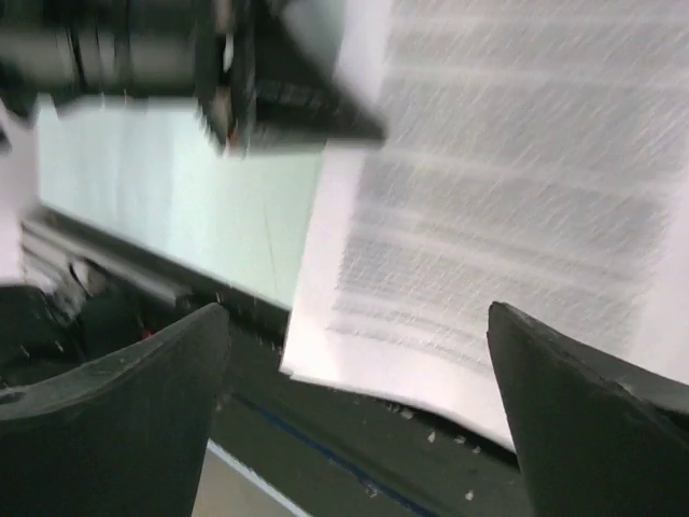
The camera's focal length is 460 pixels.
does the spot at <102, 295> exceed 220 mm in distance from the camera
Answer: Yes
Say which is nearer to the lens: the spot at <350, 361> or the spot at <623, 103>. Reply in plain English.
Answer: The spot at <623, 103> is nearer.
Depth reading at the paper at <523, 194>? A rough figure will do. Reply in plain English.
Answer: It's 238 mm away.
How far from the camera would you say the spot at <171, 140> is? A rough figure will do. Reply in plain English.
Answer: Close to 417 mm.
Given the spot at <345, 22> and the spot at <210, 49>, return the one closer to the camera. Reply in plain English.
Answer: The spot at <210, 49> is the nearer one.
